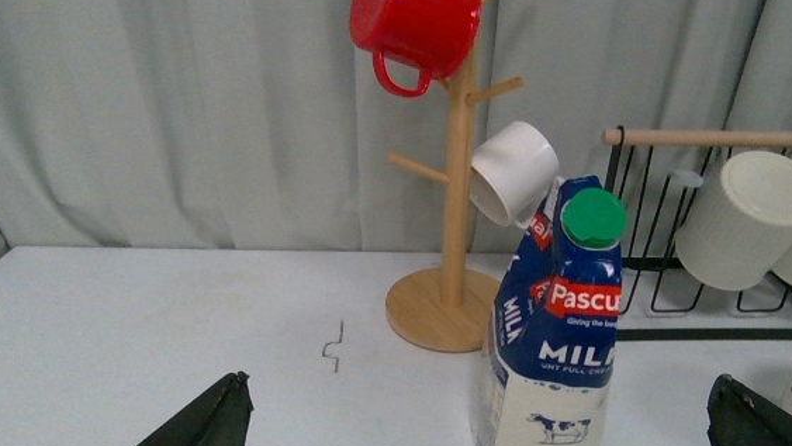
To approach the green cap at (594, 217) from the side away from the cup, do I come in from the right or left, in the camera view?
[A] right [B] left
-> A
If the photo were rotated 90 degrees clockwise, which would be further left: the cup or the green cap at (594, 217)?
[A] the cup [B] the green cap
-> B
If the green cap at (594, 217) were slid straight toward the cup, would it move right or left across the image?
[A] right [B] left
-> B
